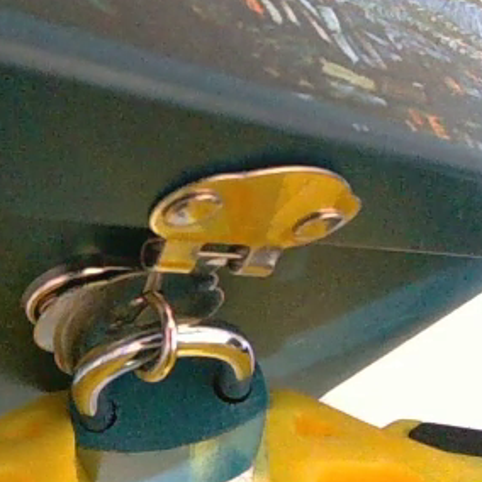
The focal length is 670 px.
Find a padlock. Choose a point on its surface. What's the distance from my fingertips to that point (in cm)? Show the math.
Where the fingertips would meet: at (170, 432), depth ~ 9.3 cm
Padlock: at (177, 437), depth ~ 7.5 cm
Ahead = object depth - fingertip depth = 7.5 - 9.3 = -1.8 cm
Right of the fingertips ~ 0.1 cm
Down from the fingertips ~ -0.6 cm
Total distance = sqrt(ahead**2 + right**2 + down**2) = sqrt((-1.8)**2 + 0.1**2 + (-0.6)**2) = 1.9 cm
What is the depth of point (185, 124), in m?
0.049
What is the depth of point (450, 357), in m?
0.317
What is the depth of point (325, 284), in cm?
9.0
